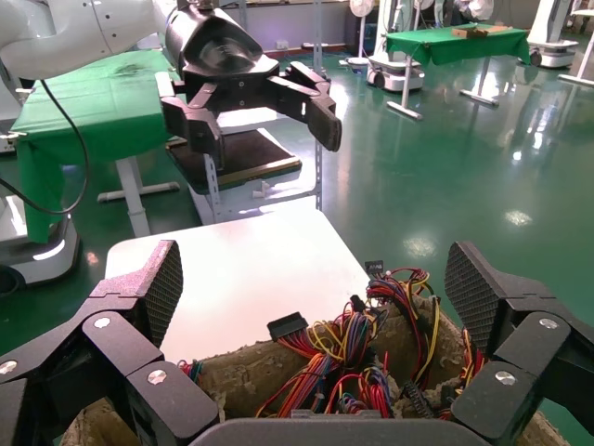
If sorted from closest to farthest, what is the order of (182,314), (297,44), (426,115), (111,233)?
1. (182,314)
2. (111,233)
3. (426,115)
4. (297,44)

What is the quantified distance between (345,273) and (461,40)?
274.4cm

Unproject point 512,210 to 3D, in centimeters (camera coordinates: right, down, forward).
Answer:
(118.4, -6.8, 224.5)

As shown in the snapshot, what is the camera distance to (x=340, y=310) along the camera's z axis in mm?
830

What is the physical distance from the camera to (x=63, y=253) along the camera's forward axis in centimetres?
183.3

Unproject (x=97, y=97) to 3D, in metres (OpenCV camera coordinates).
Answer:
(-0.745, -0.470, 1.492)

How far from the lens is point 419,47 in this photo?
9.875ft

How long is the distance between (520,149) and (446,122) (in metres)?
0.643

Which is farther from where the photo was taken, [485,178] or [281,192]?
[485,178]

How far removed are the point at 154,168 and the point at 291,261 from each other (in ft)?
7.261

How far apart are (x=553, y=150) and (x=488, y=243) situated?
4.396 ft

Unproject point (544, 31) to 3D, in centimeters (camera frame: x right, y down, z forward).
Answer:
(263.3, -204.4, 436.6)

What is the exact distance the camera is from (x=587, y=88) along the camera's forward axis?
397.3 centimetres

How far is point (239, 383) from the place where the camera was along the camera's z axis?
0.412 meters

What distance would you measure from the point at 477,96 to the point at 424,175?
1696 millimetres

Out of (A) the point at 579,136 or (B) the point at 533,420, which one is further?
(A) the point at 579,136

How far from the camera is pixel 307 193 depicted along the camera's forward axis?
170.0 centimetres

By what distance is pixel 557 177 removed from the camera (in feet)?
8.319

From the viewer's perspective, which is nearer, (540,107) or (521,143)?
(521,143)

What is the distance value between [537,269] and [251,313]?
1.551 meters

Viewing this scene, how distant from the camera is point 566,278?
1.798 meters

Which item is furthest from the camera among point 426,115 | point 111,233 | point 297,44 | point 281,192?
point 297,44

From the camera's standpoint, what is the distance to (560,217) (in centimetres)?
217.3
